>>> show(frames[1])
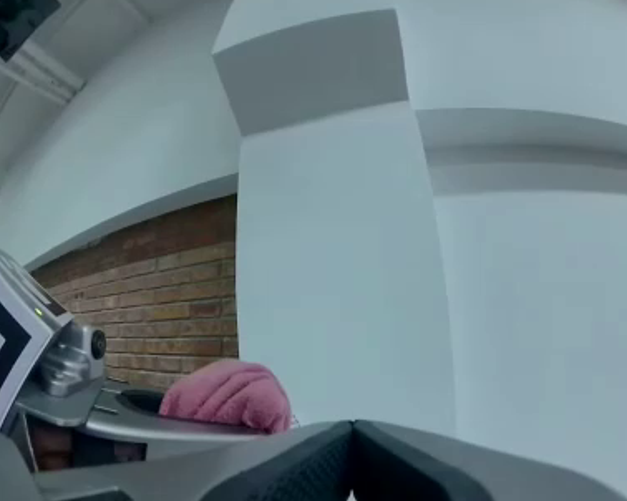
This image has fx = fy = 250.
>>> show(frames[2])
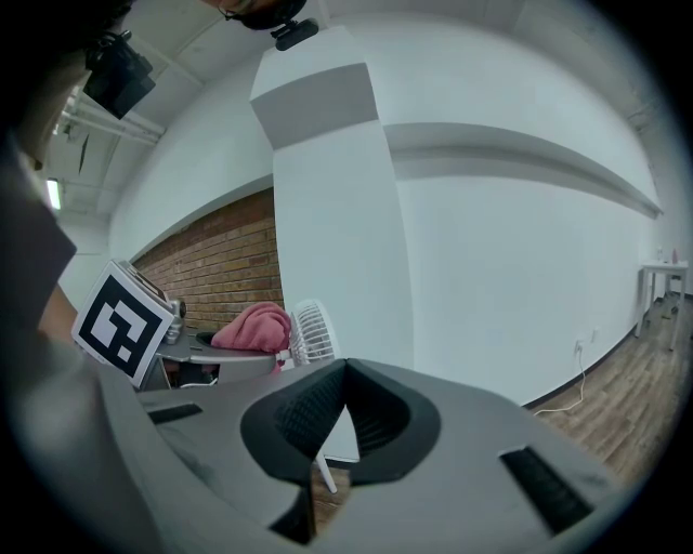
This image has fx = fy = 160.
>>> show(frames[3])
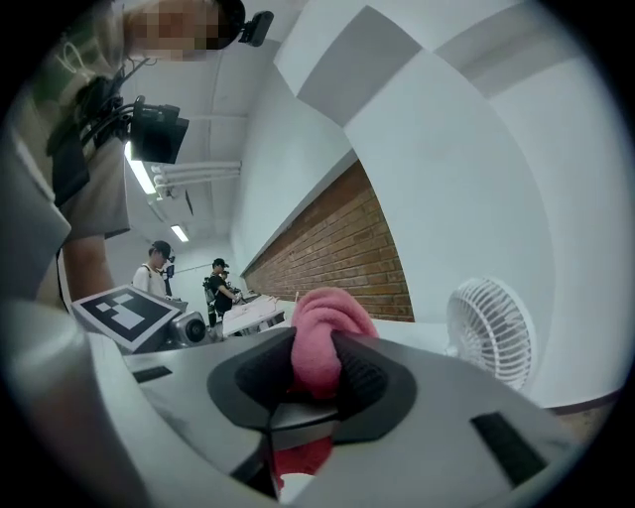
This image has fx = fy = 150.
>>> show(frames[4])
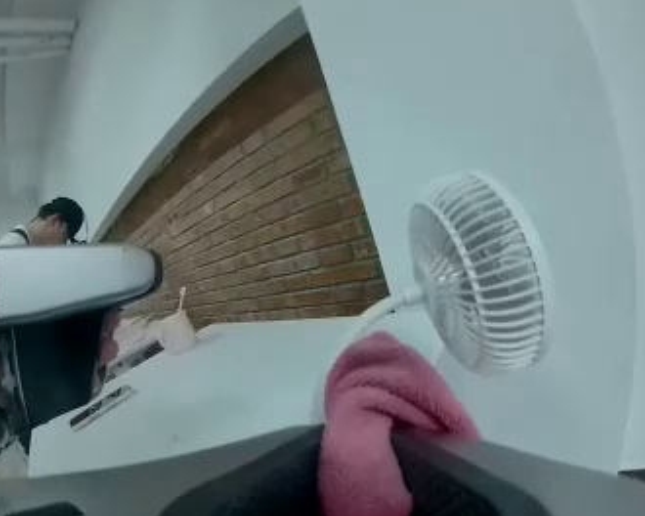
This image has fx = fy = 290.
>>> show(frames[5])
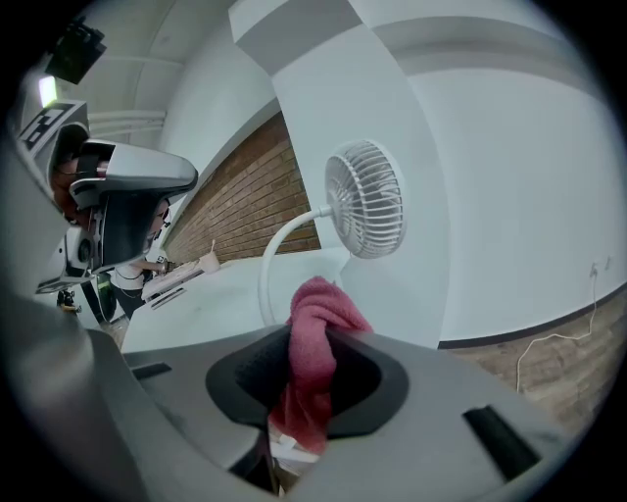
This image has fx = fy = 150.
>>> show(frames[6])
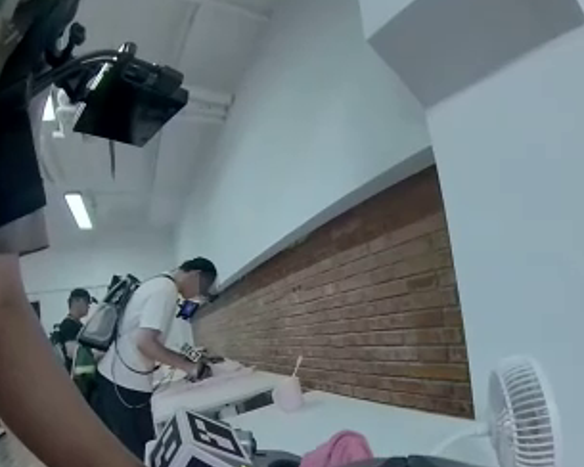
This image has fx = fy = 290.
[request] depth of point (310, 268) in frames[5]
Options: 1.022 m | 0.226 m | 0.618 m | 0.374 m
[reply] 0.374 m
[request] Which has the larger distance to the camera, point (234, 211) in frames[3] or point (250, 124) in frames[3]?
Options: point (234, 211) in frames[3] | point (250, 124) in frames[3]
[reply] point (234, 211) in frames[3]
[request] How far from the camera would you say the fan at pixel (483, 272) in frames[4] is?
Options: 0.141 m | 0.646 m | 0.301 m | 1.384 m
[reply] 0.141 m
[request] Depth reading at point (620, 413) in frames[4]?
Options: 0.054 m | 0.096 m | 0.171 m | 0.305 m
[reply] 0.305 m
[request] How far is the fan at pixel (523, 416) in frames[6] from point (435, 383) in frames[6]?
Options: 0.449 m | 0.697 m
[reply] 0.697 m
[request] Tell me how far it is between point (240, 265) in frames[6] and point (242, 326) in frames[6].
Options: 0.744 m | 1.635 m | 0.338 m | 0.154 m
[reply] 0.744 m
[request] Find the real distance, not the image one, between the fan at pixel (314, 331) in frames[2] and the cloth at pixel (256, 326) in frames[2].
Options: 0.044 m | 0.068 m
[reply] 0.068 m
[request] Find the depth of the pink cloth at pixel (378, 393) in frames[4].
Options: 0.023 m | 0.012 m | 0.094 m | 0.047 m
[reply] 0.094 m
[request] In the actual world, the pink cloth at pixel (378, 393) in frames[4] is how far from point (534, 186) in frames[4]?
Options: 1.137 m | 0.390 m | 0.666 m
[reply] 0.390 m
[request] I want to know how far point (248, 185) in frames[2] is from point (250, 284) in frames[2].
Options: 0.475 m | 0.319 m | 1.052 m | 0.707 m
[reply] 0.475 m
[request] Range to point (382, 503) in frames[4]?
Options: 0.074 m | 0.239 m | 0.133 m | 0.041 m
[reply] 0.074 m
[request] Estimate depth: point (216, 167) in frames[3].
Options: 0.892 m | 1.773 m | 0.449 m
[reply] 1.773 m
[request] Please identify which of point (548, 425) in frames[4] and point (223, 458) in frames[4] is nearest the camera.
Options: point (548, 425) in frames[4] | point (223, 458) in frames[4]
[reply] point (223, 458) in frames[4]
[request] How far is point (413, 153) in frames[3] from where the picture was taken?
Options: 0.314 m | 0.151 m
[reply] 0.314 m
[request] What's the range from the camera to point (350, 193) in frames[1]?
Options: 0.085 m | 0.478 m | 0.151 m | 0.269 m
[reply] 0.478 m
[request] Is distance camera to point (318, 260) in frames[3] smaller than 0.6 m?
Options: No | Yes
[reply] No
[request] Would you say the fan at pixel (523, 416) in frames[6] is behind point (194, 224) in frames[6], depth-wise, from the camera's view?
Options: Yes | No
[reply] No
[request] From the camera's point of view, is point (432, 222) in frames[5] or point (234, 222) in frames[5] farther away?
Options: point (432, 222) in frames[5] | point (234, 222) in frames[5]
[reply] point (234, 222) in frames[5]
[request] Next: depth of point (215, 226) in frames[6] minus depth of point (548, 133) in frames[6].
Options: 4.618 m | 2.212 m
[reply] 2.212 m
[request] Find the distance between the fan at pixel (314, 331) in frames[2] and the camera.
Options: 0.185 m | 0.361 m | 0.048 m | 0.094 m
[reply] 0.185 m
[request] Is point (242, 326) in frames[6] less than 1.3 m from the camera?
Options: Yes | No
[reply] No
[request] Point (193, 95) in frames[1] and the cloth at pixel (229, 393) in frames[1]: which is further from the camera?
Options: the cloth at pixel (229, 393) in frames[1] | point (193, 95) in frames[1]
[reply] point (193, 95) in frames[1]
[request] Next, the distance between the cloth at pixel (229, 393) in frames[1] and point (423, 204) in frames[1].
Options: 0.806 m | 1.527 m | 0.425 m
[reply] 0.425 m
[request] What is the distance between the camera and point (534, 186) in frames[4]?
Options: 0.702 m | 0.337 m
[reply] 0.337 m
